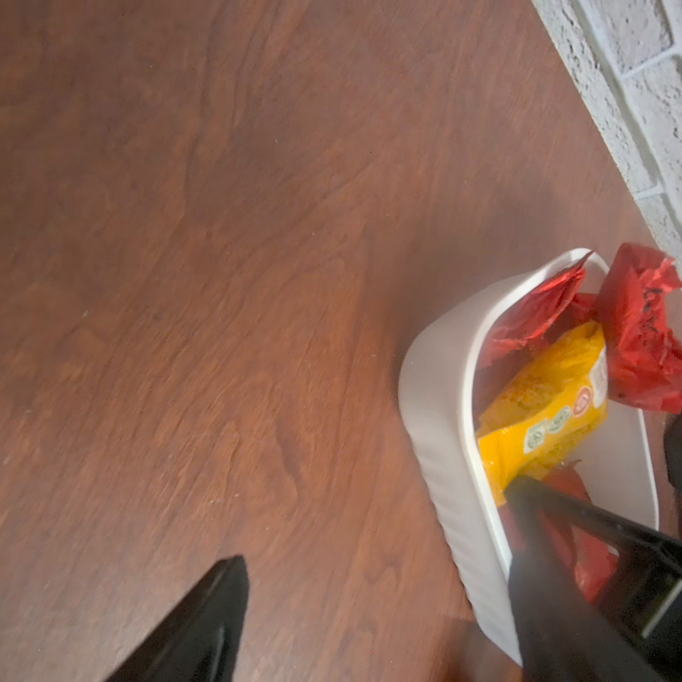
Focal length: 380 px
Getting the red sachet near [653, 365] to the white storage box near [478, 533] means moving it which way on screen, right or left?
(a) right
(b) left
b
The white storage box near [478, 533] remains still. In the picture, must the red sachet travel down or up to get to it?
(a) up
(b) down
b
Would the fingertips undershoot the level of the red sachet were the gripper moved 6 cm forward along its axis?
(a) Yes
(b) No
a
